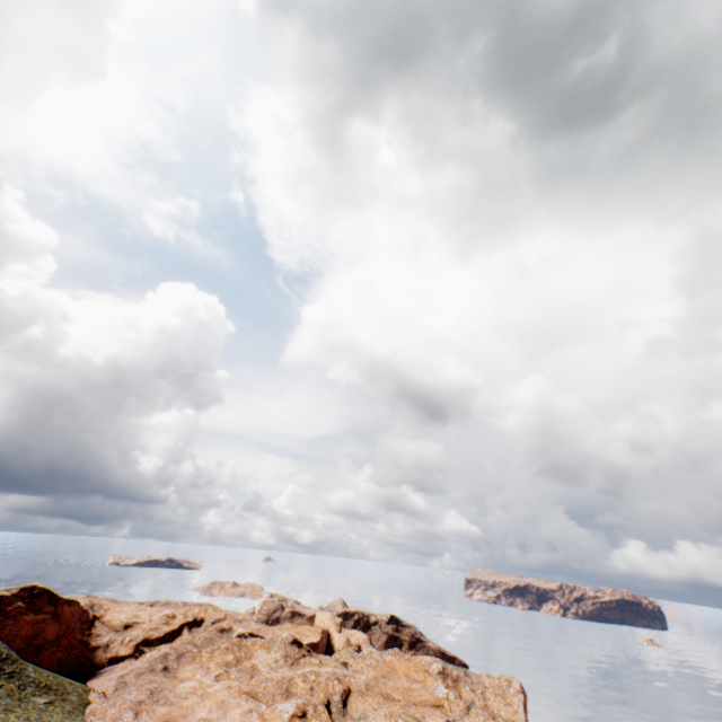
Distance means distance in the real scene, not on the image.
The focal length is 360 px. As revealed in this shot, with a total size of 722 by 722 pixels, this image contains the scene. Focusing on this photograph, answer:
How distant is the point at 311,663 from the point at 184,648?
17.3 metres

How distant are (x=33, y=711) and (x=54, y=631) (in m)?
22.8

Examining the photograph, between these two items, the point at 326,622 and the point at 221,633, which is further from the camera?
the point at 326,622

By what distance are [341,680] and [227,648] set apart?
20050 mm

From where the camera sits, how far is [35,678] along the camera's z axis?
31.3m

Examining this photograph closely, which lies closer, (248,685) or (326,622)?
(248,685)

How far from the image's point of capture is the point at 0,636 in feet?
125

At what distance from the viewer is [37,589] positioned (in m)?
43.3

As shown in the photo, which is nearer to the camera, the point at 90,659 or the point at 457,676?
the point at 90,659

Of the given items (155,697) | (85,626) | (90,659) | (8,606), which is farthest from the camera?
(85,626)

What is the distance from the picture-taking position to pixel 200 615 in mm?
67188

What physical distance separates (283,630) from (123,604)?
31.8 metres

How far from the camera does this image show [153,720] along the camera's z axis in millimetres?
28703

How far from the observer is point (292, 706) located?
33.4 m

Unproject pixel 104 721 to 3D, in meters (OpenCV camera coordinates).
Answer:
(-20.00, 28.08, 28.12)

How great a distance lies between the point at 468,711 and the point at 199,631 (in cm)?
4579

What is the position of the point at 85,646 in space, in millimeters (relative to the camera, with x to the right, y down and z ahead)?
(-35863, 37183, 46938)

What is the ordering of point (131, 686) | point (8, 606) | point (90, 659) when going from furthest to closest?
point (90, 659) > point (8, 606) > point (131, 686)

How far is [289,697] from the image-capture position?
119ft

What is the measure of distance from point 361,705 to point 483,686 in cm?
3622

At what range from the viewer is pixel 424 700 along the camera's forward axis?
4100 cm

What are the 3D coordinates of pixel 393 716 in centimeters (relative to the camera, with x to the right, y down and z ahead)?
(301, 3328, 3375)

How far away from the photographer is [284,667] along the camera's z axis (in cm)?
4903
